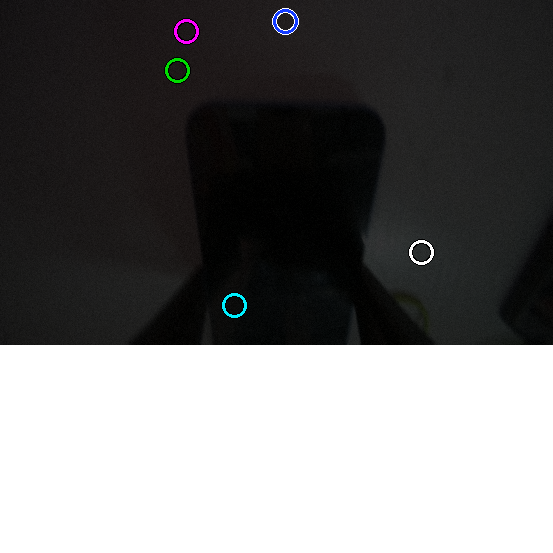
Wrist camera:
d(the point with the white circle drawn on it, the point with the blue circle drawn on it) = 11.4 cm
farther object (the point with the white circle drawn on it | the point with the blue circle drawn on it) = the point with the white circle drawn on it
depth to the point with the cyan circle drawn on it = 7.3 cm
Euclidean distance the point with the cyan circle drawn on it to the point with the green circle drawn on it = 8.4 cm
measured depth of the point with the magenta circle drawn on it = 6.5 cm
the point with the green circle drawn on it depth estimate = 6.8 cm
